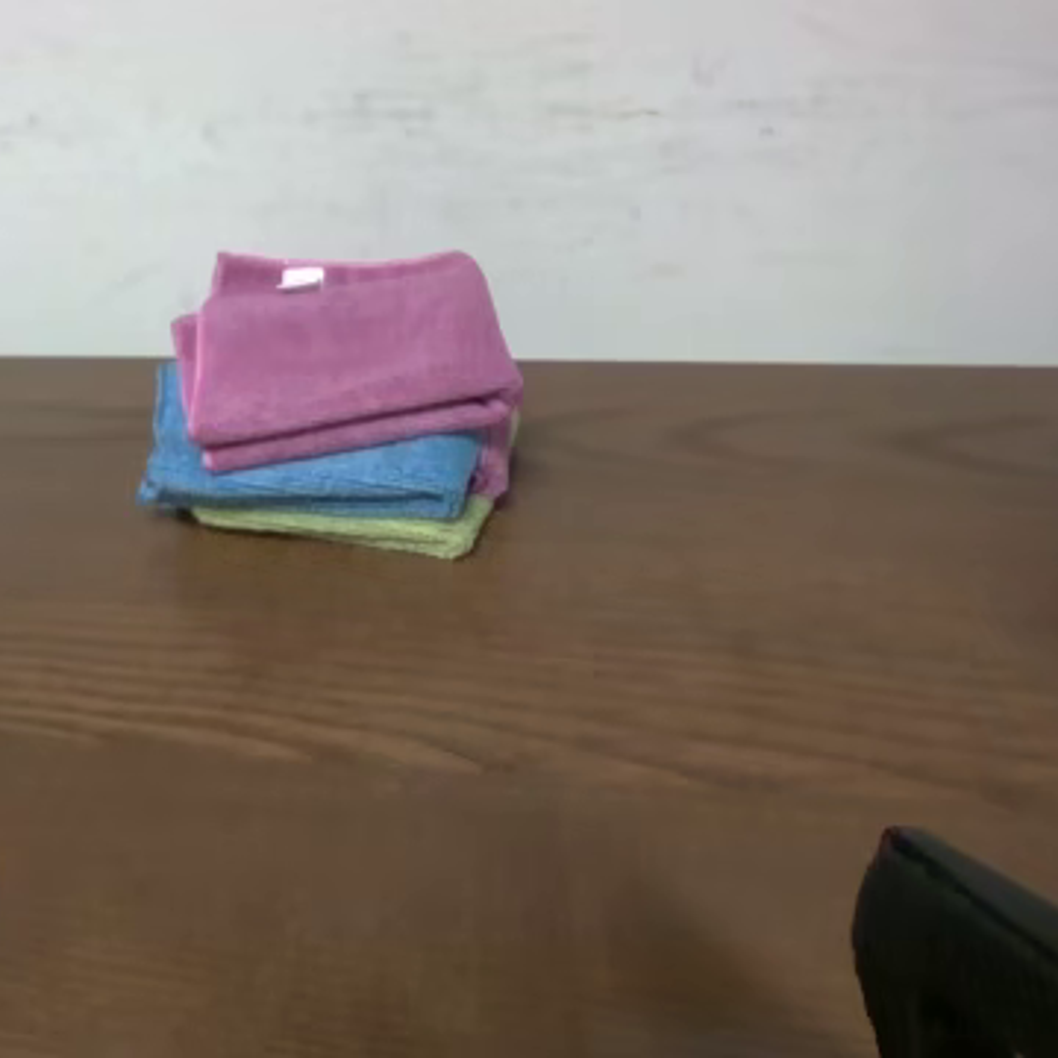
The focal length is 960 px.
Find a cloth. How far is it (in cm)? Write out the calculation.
Location: (357, 362)
Edge pixels: (183, 374), (518, 374)
Apparent size = 518 − 183 = 335 px
Real size ≈ 14.5 cm
Distance = focal length × real size / apparent size = 960 × 14.5 / 335 = 41.6 cm
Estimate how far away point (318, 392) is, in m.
0.409
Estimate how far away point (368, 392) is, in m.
0.408
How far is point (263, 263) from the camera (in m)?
0.481
